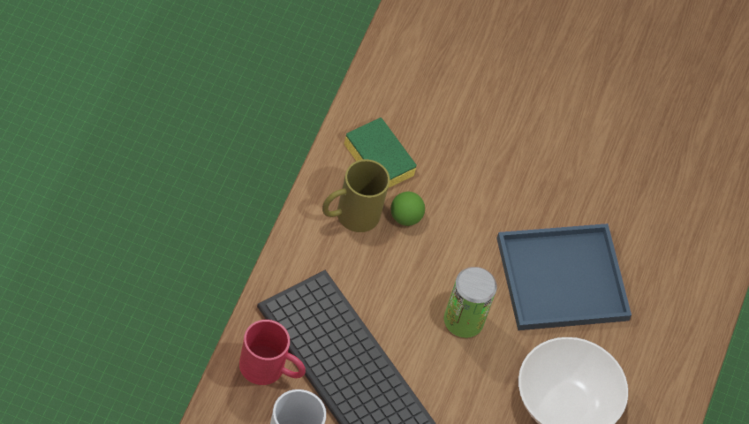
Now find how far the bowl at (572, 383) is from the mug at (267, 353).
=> 0.49 m.
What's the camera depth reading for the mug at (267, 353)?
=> 3.84 m.
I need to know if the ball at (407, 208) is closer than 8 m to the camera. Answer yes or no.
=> Yes.
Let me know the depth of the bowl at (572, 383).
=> 3.89 m.
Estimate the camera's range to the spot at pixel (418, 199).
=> 3.98 m.
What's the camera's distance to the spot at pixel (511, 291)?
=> 3.95 m.
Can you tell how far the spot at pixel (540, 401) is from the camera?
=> 3.86 m.
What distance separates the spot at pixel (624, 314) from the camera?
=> 3.96 m.
